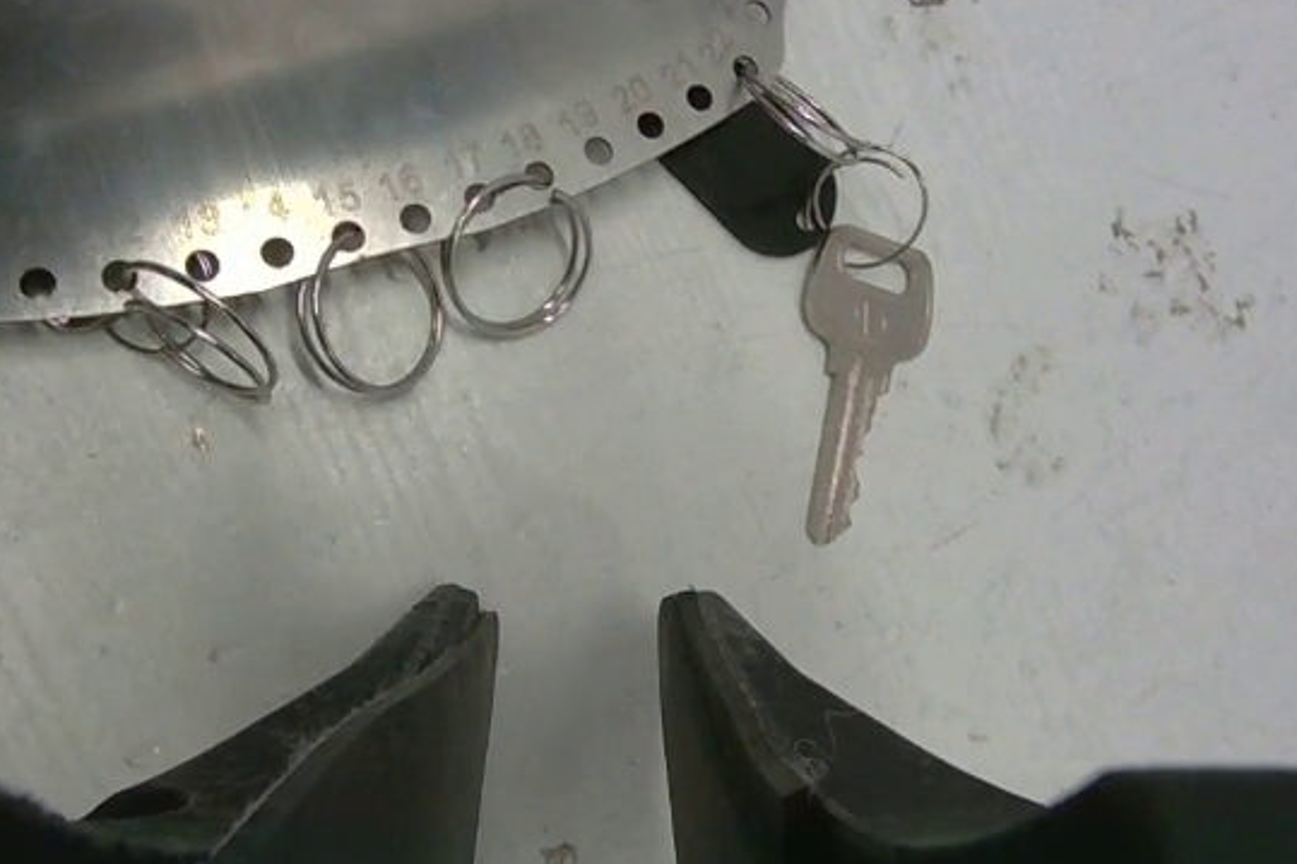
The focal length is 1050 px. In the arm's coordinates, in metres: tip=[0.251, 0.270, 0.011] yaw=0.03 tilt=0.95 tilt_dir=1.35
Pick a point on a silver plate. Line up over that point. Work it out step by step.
Silver plate: pixel (25, 102)
Going straight down, the gripper lands at: (553, 607)
Gap right in the image ≈ -0.073 m
Gap up in the image ≈ 0.068 m
Image right, in the arm's axes = (cos(yaw), sin(yaw)) = (cos(0.03), sin(0.03)) = (1.000, 0.030)
Image up, in the arm's axes = (-sin(yaw), cos(yaw)) = (-0.030, 1.000)
Move = gap right × image right + gap up × image up = -0.073 × (1.000, 0.030) + 0.068 × (-0.030, 1.000) = (-0.075, 0.066) m
New position = tip + move = (0.251, 0.270) + (-0.075, 0.066) = (0.176, 0.336) m
Length of the move = √((-0.075)² + 0.066²) = 0.100 m
Lined up before the move (within 0.02 m)? 0.100 ≥ 0.02, so no
